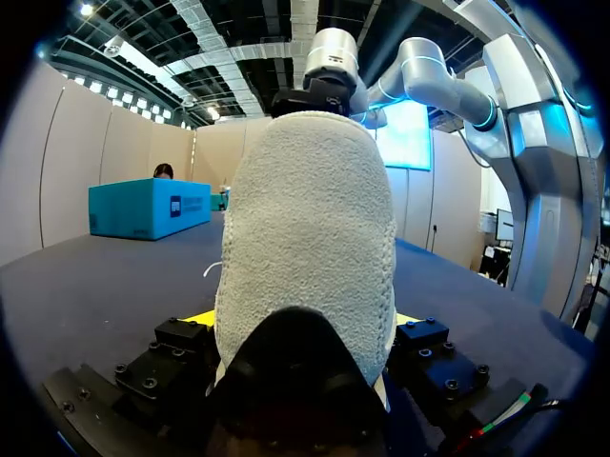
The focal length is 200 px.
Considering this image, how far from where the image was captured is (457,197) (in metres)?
1.990

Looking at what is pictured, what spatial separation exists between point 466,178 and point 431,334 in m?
2.894

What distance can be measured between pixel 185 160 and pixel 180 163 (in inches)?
3.82

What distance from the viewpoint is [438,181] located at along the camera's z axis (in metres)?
2.006

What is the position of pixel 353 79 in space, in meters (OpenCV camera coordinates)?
(0.081, -0.249, 0.249)

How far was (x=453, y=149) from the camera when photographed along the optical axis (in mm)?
1897

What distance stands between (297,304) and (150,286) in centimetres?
22.0

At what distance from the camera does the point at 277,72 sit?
3790 mm

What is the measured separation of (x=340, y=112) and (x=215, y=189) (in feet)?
8.530

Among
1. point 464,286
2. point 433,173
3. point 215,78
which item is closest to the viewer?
point 464,286

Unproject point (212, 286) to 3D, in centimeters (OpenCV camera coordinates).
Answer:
(-10.4, 6.1, 20.8)

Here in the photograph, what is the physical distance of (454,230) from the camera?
2.061 metres

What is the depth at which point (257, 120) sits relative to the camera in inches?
88.90

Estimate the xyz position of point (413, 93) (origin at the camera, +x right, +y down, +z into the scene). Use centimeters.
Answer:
(25.5, -32.4, 33.2)

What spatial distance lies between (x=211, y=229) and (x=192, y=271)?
33.5 centimetres

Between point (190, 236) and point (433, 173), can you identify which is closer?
point (190, 236)

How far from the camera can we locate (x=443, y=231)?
2085 millimetres

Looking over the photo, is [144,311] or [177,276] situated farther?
[177,276]

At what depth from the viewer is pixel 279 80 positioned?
160.71 inches

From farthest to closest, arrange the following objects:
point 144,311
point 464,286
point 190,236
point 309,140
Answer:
point 190,236
point 464,286
point 144,311
point 309,140

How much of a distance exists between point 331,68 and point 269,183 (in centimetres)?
30.5

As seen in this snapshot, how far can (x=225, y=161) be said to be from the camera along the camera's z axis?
7.914 ft

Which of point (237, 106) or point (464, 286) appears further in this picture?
point (237, 106)
